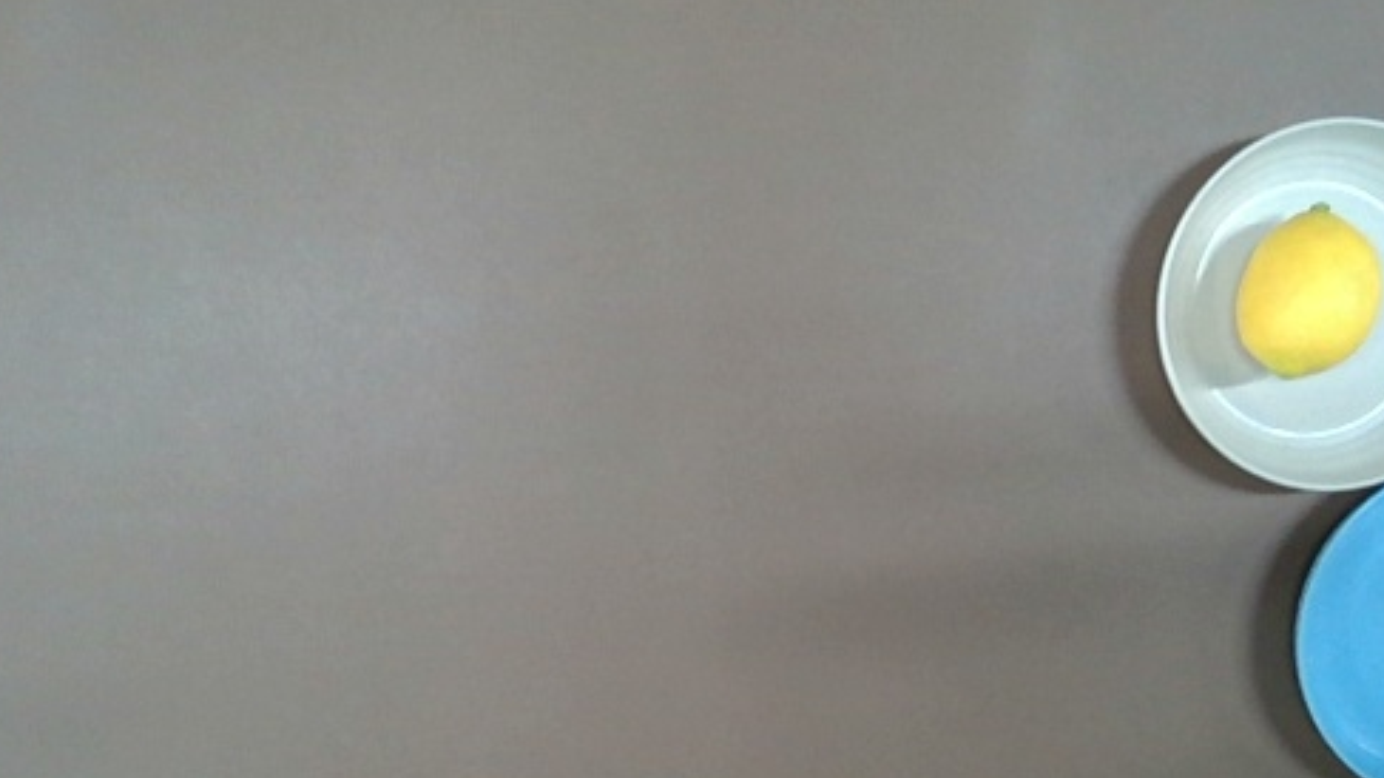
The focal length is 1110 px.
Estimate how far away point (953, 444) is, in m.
0.606
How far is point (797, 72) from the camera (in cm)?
58.2
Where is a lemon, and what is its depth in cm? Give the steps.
Position in the image: (1305, 305)
Opposite edges: (1260, 246), (1358, 345)
Size in the image = √((1358 - 1260)² + (345 - 246)²) = 139 px
Physical size ≈ 6.9 cm
Distance = focal length · physical size / size in the image = 1110 · 6.9 / 139 = 55.1 cm
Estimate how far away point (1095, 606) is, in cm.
61.9
